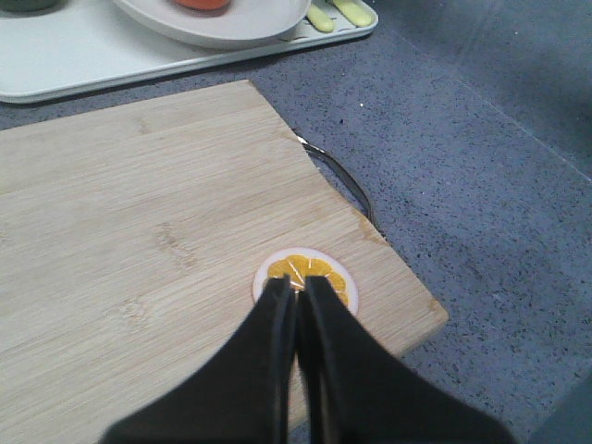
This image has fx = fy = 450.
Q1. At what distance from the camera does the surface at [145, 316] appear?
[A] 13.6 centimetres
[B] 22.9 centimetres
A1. [B] 22.9 centimetres

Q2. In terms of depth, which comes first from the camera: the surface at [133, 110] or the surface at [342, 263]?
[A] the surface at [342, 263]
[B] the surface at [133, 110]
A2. [A] the surface at [342, 263]

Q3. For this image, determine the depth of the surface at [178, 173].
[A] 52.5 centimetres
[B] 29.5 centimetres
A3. [B] 29.5 centimetres

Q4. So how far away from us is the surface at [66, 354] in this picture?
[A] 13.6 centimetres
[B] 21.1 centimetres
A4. [B] 21.1 centimetres

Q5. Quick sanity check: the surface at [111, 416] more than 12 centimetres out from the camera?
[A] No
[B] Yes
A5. [B] Yes

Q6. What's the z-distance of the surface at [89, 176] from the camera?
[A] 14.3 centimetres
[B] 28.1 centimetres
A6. [B] 28.1 centimetres

